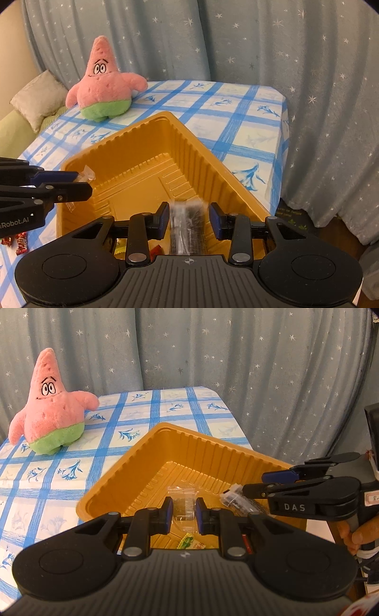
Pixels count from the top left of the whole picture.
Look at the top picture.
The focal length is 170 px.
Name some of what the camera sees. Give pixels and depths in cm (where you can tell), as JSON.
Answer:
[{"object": "orange plastic tray", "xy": [196, 154], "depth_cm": 21.8}, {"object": "dark seaweed-like packet", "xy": [188, 225], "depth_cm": 19.2}, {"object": "cushion", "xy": [35, 99]}, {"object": "pink starfish plush", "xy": [103, 82], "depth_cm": 38.5}]

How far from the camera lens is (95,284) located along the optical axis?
0.04 metres

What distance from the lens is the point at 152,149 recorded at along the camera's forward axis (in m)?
0.31

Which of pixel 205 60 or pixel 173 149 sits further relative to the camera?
pixel 205 60

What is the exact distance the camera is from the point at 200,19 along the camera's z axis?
1.481ft

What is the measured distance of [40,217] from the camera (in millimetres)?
86

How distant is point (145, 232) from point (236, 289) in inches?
1.89

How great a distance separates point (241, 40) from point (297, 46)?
0.19 meters

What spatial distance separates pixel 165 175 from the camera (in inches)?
11.00

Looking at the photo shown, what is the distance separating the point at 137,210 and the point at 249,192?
15.8cm

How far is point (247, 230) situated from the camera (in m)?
0.08

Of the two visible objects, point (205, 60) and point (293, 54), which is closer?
point (293, 54)

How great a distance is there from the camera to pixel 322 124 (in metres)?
0.52

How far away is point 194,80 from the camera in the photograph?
588 mm

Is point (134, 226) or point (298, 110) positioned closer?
point (134, 226)

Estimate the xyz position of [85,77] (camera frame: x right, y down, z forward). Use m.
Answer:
(-0.288, -0.241, 0.391)

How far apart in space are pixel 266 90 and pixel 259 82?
0.08m

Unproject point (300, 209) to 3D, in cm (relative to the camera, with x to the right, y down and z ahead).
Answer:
(67.8, 27.4, 89.9)
